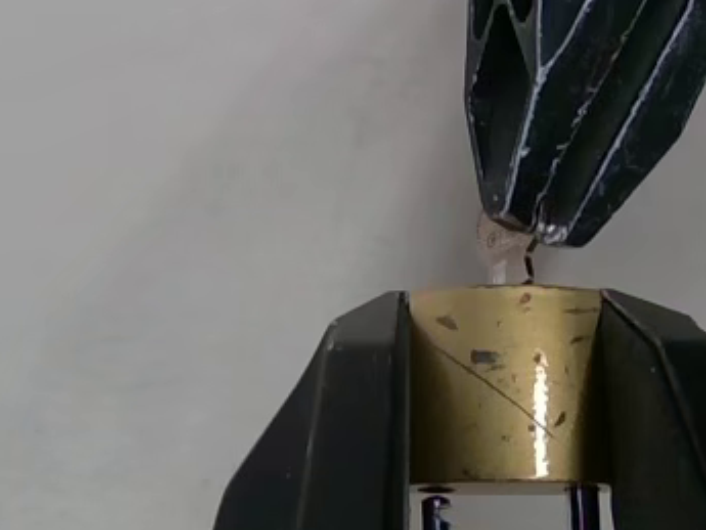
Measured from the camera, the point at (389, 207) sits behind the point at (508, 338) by 11cm.
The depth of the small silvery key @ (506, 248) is 10cm.
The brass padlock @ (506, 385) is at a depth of 9cm.
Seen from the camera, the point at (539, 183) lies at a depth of 9cm.
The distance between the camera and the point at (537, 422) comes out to 9cm.
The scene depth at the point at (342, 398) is 7cm.
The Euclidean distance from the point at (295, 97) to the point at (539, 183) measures 14cm.
